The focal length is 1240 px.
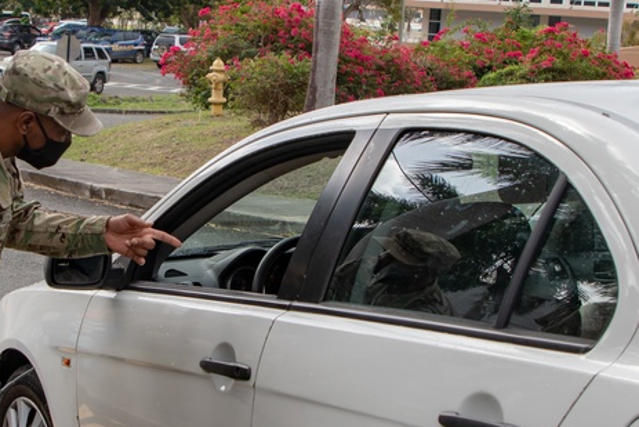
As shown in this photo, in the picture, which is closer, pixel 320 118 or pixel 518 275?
pixel 518 275

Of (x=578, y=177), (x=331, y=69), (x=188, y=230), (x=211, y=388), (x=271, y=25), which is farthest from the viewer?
(x=271, y=25)

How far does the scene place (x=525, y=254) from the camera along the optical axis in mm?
2686

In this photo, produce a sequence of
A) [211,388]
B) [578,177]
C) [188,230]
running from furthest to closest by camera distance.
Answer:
1. [188,230]
2. [211,388]
3. [578,177]

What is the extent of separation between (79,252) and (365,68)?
1505 cm

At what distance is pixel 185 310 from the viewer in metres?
3.44

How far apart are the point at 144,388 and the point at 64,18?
7423 cm

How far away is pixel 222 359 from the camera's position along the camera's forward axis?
10.5ft

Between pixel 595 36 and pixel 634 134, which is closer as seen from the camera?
pixel 634 134

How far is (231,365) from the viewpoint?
10.3 feet

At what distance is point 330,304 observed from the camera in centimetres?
303

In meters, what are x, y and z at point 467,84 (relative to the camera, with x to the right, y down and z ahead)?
(2.30, -2.02, 19.89)

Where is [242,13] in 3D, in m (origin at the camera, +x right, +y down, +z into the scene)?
(-1.25, -3.23, 20.08)

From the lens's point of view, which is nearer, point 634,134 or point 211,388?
point 634,134

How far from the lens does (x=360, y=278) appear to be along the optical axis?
3.04 m

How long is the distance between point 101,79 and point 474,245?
3602 cm

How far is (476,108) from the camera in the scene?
2941 millimetres

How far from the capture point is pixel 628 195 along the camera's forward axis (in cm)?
248

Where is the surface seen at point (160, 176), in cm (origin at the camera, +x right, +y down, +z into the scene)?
(-217, -51, 1691)

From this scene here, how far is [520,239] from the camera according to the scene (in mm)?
2735

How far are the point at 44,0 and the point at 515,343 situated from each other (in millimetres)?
58944

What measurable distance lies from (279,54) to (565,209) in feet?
53.3

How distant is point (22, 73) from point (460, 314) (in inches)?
50.5
